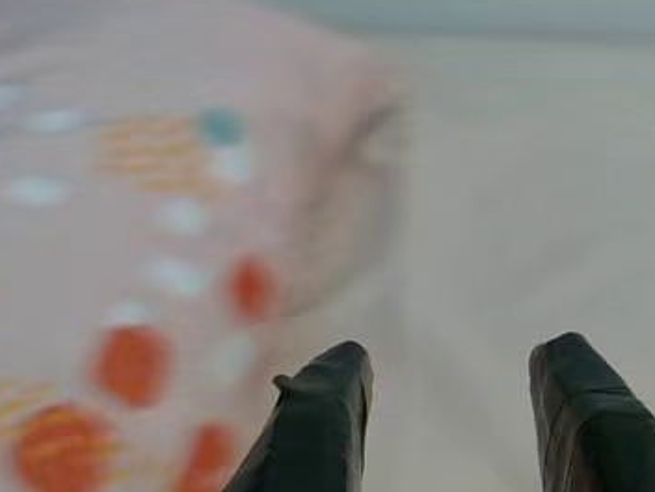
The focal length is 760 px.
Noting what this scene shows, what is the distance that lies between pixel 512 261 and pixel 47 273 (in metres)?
0.296

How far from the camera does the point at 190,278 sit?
0.966 ft

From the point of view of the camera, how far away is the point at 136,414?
0.243m

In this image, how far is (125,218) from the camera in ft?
0.973

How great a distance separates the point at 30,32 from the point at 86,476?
271mm

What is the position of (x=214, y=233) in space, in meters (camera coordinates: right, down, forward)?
(-0.047, -0.005, 0.322)

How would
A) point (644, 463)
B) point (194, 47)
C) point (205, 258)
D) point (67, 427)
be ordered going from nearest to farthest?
point (644, 463) → point (67, 427) → point (205, 258) → point (194, 47)

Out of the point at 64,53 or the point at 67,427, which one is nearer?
the point at 67,427

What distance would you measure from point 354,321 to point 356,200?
12.8cm

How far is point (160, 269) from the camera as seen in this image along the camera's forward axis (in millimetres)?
287

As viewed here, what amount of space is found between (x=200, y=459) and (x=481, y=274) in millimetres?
249

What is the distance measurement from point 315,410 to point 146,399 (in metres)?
0.181

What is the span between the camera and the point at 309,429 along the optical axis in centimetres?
7.7

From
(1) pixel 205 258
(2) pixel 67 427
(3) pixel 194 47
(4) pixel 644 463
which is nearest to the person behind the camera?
(4) pixel 644 463

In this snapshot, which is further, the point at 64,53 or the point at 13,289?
the point at 64,53

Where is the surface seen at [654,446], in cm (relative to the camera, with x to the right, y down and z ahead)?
(3.3, 2.0, 7.3)

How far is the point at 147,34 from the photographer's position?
426mm

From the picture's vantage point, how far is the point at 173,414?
0.834ft

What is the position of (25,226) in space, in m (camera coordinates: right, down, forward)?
(-0.107, -0.007, 0.274)

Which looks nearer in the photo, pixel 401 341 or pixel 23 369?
pixel 23 369

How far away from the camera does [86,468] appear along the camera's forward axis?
0.221 m

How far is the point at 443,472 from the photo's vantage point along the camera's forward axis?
1.094 feet

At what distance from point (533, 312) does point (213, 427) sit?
0.737 ft
